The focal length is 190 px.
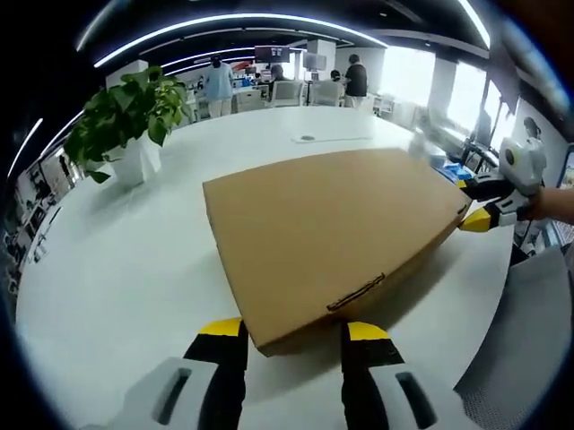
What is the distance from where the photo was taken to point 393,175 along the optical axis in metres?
0.182

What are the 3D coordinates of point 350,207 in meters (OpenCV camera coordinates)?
(0.041, -0.020, 0.138)

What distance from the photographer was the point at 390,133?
0.652 m

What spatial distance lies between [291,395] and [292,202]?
166 mm

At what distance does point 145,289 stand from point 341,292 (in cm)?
23.5

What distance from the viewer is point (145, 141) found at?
302mm

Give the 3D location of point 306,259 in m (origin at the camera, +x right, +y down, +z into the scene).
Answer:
(0.006, 0.015, 0.106)

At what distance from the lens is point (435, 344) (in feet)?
0.463

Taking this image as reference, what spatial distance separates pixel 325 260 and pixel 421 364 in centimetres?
16.9

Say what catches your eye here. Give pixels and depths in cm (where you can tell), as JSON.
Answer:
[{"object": "white table", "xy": [117, 269]}, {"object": "closed brown cardboard shoe box", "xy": [332, 233], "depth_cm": 11.9}, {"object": "potted plant", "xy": [130, 121]}]

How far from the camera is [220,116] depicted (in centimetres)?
207.6

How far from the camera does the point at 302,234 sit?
0.119m

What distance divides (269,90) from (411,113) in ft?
11.143

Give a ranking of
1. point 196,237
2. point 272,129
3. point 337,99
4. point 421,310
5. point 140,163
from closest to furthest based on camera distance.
point 421,310
point 196,237
point 140,163
point 272,129
point 337,99

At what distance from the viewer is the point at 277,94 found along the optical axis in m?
1.970

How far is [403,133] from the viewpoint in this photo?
686 mm

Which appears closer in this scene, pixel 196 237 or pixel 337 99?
pixel 196 237

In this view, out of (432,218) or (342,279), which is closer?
(342,279)
